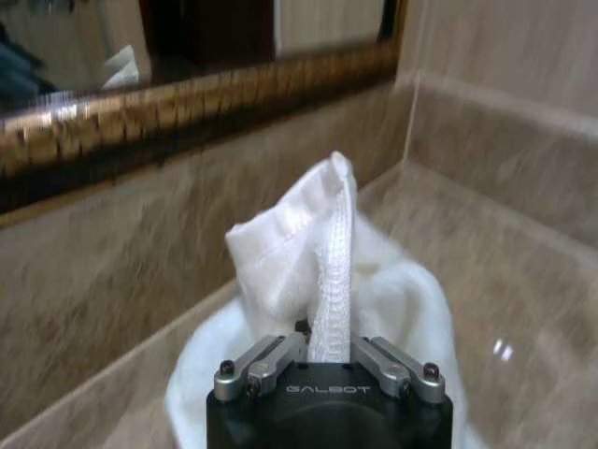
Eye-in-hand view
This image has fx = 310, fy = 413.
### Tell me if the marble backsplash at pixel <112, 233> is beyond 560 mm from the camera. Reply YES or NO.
NO

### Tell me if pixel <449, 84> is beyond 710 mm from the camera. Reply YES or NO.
NO

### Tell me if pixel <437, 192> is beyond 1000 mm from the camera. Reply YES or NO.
NO

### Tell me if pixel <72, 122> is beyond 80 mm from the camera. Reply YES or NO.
YES

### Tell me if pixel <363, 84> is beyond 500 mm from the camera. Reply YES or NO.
NO

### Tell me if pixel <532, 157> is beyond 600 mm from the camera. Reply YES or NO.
NO

